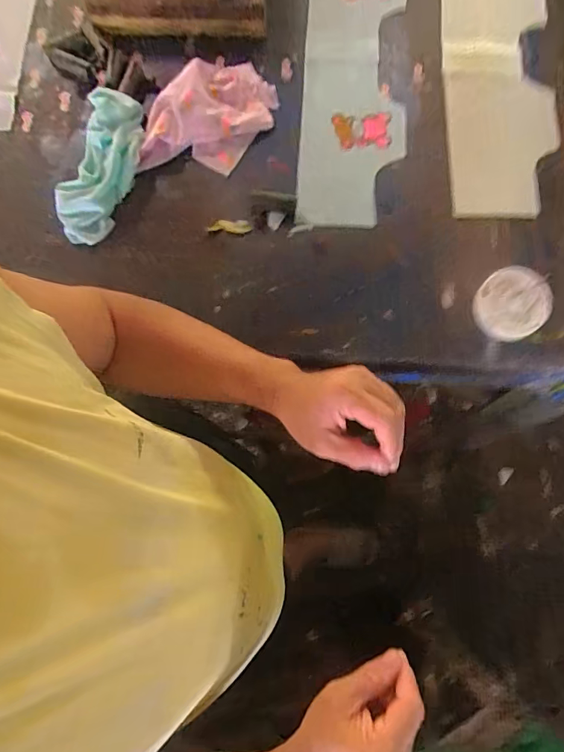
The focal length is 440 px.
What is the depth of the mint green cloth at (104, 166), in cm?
62.1
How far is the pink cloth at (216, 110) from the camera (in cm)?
62.8
